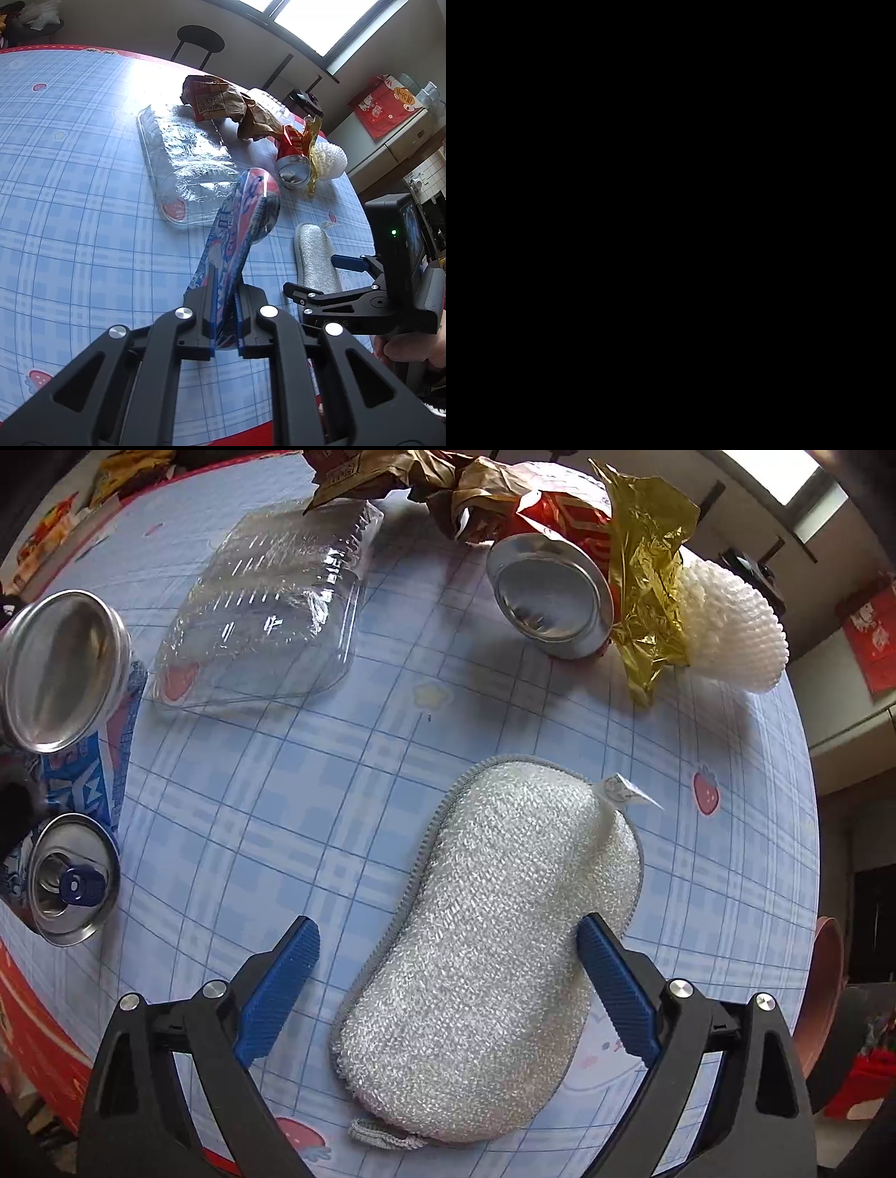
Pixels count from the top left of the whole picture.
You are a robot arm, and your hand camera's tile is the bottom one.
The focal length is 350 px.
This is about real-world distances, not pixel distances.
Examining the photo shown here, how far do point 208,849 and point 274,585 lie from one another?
12.7 cm

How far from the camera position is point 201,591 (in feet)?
0.384

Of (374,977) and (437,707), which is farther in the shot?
(437,707)

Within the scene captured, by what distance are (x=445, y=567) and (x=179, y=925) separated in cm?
23.3

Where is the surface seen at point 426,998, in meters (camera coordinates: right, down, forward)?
(-0.006, 0.059, 0.105)

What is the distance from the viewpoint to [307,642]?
0.121 meters

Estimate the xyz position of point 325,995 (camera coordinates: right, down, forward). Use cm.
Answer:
(-4.6, 6.6, 11.4)

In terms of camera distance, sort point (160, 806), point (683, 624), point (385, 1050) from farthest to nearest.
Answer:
point (683, 624) > point (160, 806) > point (385, 1050)

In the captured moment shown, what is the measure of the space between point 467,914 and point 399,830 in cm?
4.1

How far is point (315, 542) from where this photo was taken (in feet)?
0.430

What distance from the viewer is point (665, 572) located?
5.08 inches

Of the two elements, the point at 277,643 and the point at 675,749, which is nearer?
the point at 277,643

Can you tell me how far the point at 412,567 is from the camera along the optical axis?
0.533 ft

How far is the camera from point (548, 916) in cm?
11.8

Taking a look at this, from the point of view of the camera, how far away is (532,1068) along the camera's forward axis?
10.1 cm

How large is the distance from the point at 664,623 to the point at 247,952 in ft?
0.849

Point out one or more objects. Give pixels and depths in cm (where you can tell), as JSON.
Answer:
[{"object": "white net", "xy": [727, 623]}, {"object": "sponge", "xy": [493, 927], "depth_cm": 11.5}]

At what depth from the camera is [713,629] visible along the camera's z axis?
0.129 meters
